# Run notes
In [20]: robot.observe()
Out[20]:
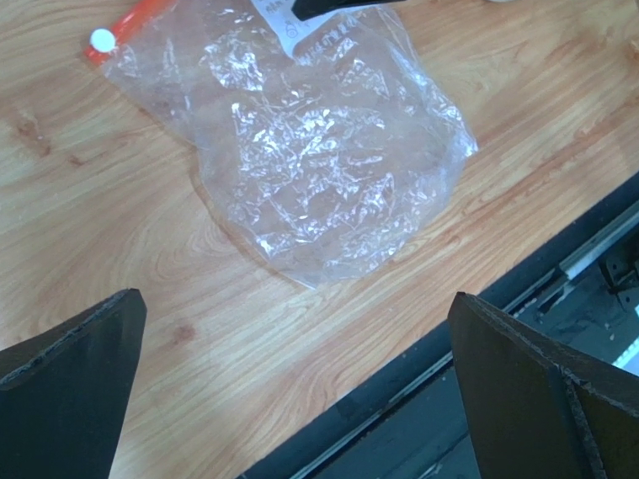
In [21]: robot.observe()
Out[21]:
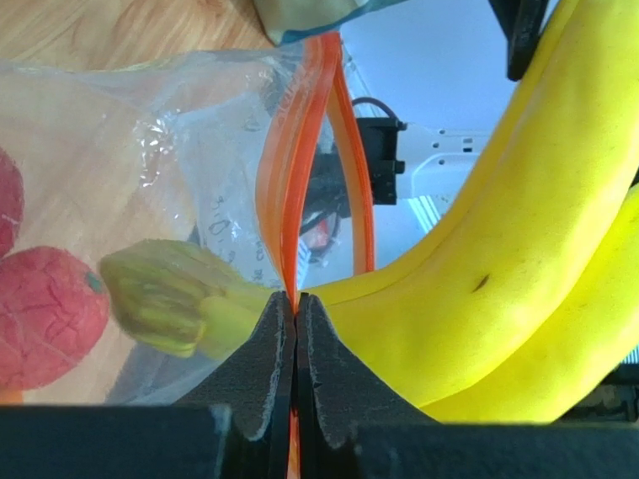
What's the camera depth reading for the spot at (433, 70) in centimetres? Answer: 84.0 cm.
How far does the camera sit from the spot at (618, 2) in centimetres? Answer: 14.6 cm.
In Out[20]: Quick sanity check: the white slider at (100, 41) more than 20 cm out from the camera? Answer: Yes.
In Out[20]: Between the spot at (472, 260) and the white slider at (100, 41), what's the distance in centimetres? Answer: 36.4 cm.
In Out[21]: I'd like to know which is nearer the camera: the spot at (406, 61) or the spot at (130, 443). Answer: The spot at (130, 443).
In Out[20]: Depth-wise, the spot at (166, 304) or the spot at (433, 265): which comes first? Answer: The spot at (166, 304).
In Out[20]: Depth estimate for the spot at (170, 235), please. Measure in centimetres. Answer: 39.2 cm.
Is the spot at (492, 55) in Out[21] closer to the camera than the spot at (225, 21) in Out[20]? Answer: No.
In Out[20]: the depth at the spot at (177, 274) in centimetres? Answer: 39.4 cm.
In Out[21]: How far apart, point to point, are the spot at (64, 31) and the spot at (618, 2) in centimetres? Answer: 39.0 cm.
